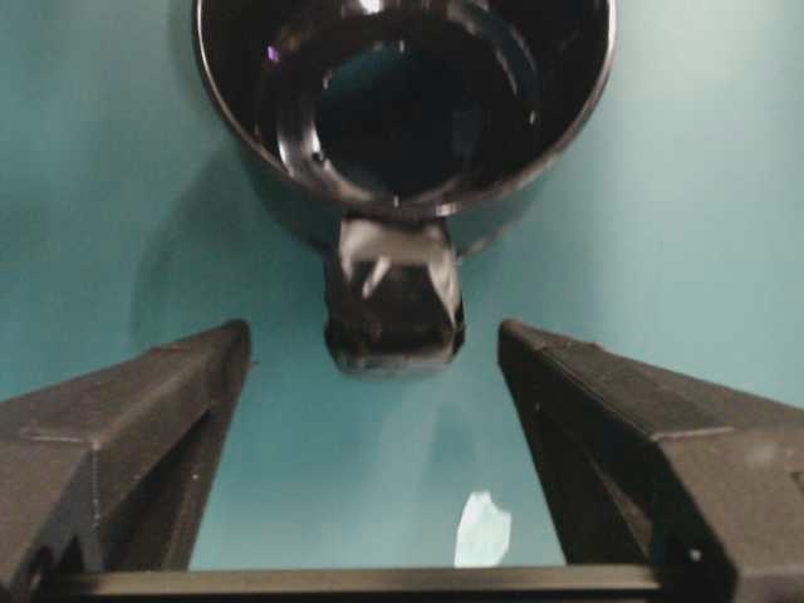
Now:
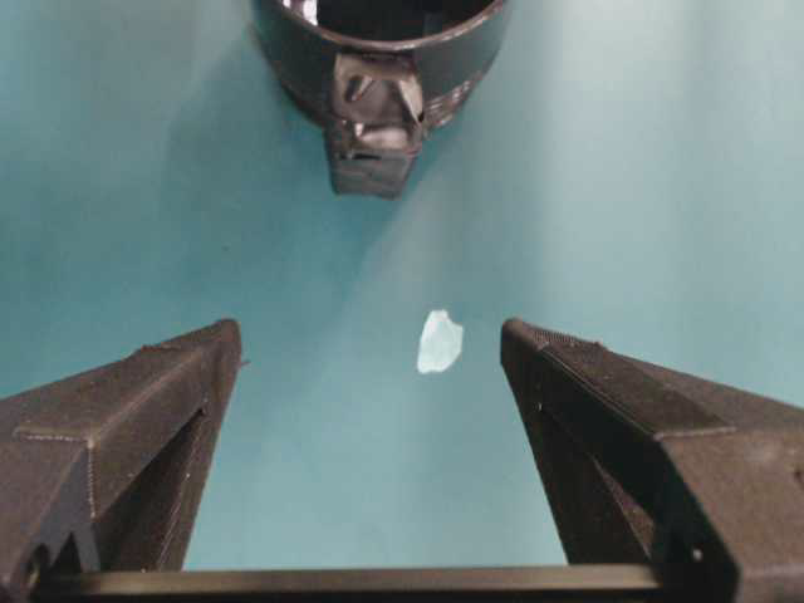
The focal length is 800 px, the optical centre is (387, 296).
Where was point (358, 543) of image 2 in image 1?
out of view
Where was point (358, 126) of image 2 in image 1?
[373, 328]
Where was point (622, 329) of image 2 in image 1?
hidden
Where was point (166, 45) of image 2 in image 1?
[127, 154]
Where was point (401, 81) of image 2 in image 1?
[430, 262]
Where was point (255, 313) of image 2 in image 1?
[245, 502]
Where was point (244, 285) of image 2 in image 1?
[230, 466]
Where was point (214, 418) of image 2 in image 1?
on the gripper
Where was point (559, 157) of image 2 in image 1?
[627, 284]
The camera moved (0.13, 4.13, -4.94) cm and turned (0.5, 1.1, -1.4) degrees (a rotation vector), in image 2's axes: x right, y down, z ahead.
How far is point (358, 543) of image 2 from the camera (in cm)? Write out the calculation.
Match in image 1: out of view, so can't triangulate
Depth ≈ 21.3 cm
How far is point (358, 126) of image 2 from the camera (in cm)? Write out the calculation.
Match in image 1: (373, 328)
Lens distortion: small
Corrected for the turn = (373, 328) rotated by (-0.5, -1.1, 1.4) degrees = (357, 334)
Shift in y = 334 - 126 = 208 px
Pixels from centre = 334 - 296 = 38 px
Depth = (focal length · move down - pixels from centre · move ahead) / shift = (800 · 4.13 - 38 · (-4.94)) / 208 = (3304 - (-187.72)) / 208 = 3491.72 / 208 = 16.8 cm
